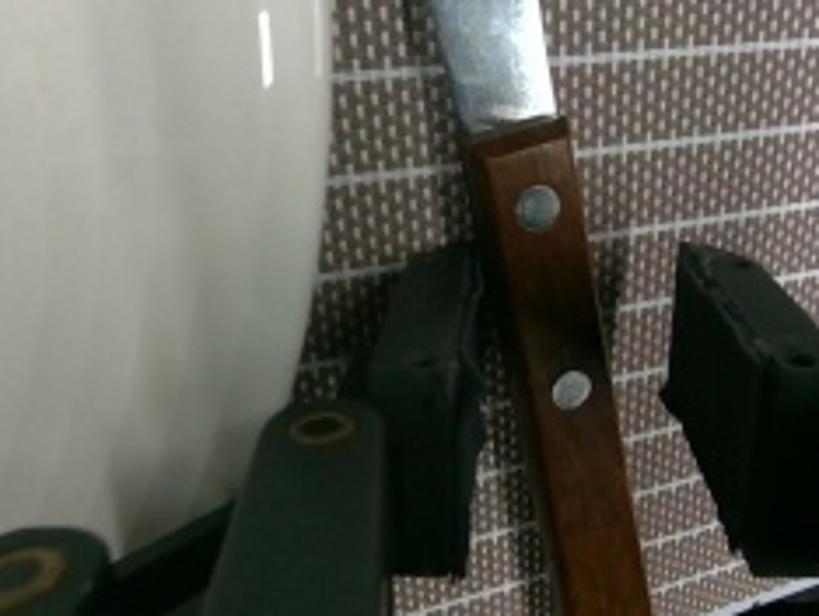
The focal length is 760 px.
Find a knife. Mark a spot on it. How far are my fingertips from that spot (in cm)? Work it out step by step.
Where the fingertips would meet: at (569, 305), depth ≈ 11.2 cm
Knife: at (470, 5), depth ≈ 7.8 cm
Forward = object depth − fingertip depth = 7.8 − 11.2 = -3.4 cm
Right of the fingertips ≈ -1.3 cm
Down from the fingertips ≈ -3.3 cm
Straight-line distance = √(forward² + right² + down²) = √((-3.4)² + (-1.3)² + (-3.3)²) = 4.9 cm
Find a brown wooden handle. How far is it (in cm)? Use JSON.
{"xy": [519, 159], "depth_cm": 7.8}
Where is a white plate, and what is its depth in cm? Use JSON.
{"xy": [50, 47], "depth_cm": 7.8}
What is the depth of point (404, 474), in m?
0.068
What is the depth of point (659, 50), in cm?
10.2
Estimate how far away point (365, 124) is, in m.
0.093
